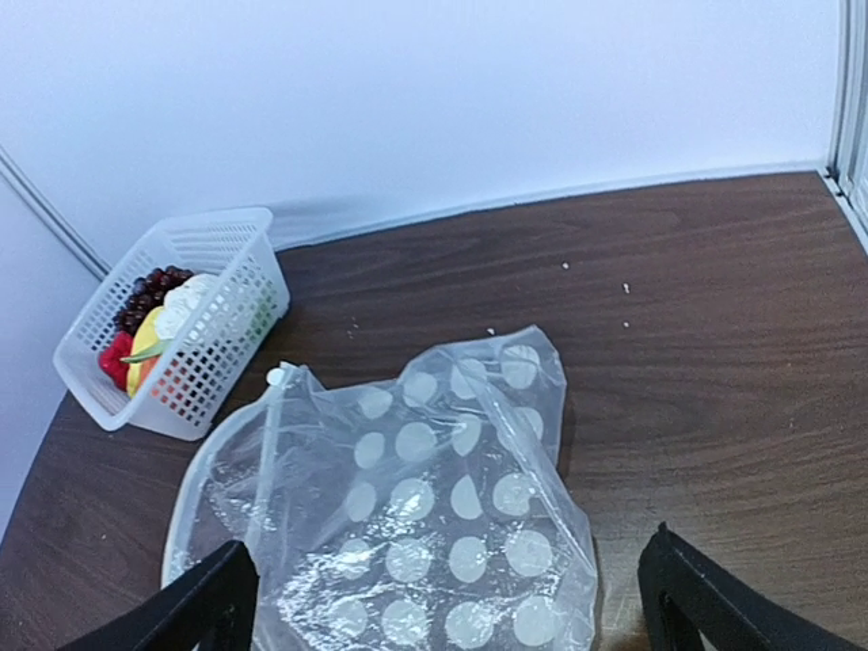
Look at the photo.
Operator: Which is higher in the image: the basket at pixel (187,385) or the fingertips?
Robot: the basket at pixel (187,385)
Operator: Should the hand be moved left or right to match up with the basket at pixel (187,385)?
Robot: left
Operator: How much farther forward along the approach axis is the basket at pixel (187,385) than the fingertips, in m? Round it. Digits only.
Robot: 0.26
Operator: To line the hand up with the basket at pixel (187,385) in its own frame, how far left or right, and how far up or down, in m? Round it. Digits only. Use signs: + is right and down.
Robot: (-0.23, 0.12)
